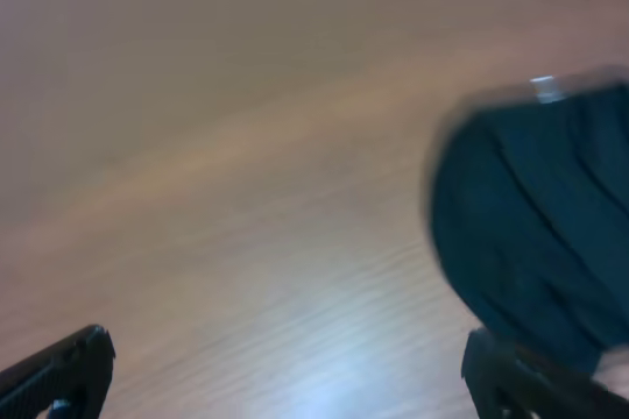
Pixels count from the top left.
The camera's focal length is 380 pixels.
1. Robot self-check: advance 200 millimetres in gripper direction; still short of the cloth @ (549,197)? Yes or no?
Yes
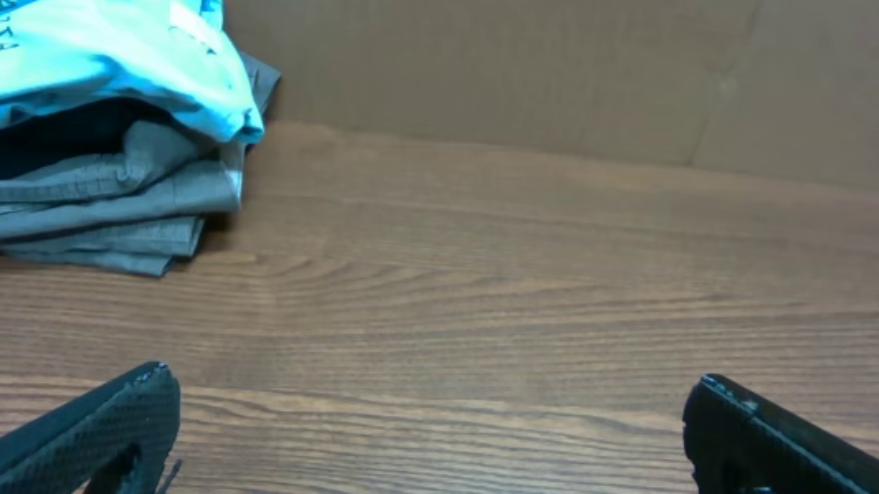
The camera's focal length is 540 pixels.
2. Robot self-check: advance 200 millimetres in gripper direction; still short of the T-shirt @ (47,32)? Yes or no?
Yes
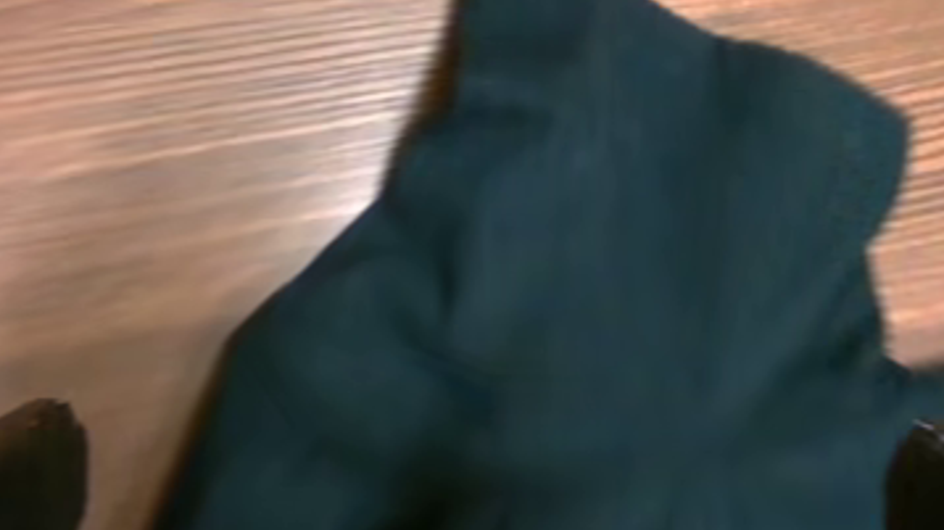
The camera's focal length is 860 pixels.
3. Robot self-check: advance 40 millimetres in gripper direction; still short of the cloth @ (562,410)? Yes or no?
Yes
